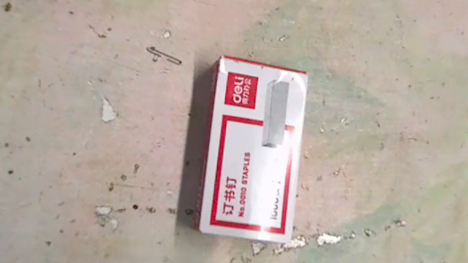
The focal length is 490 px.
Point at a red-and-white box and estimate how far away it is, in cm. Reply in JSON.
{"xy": [257, 99], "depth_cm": 15.9}
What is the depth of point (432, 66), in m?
0.19
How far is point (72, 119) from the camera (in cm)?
15.8
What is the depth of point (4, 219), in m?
0.15
